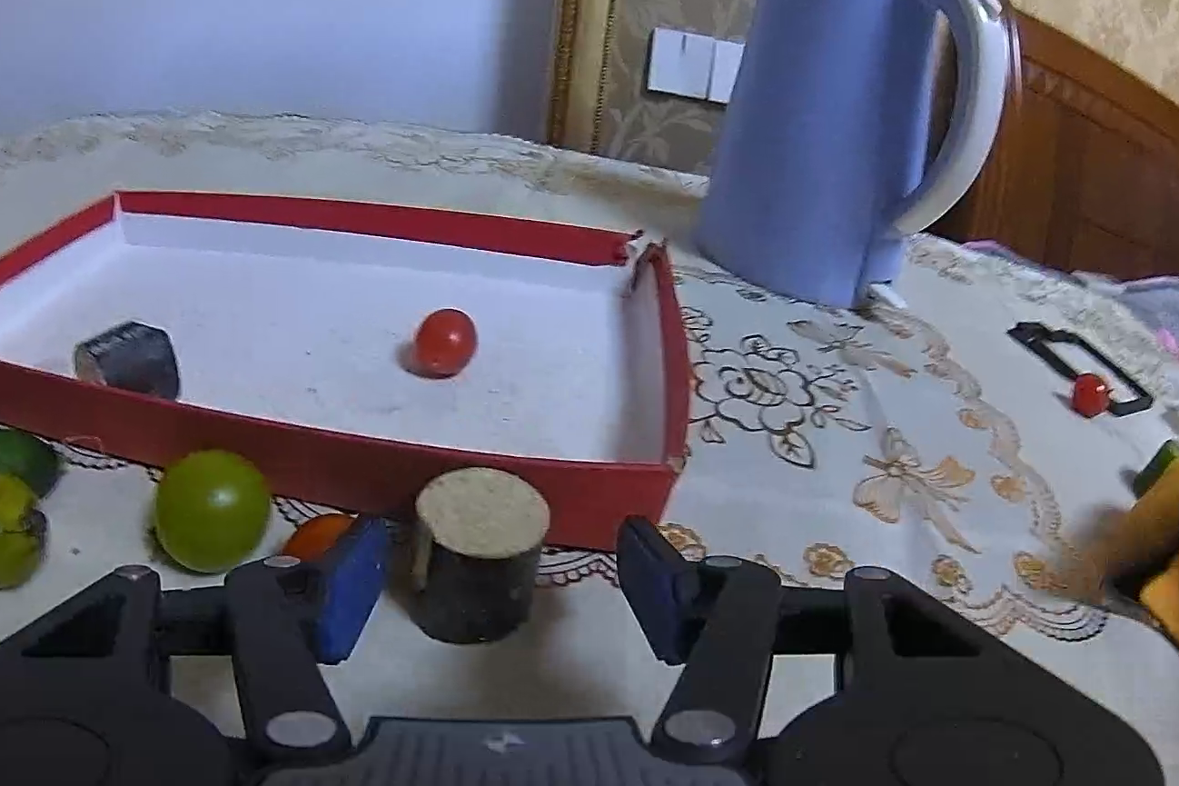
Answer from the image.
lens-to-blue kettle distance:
356 millimetres
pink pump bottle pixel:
not visible
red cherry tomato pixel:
(444, 343)
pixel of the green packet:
no green packet in view
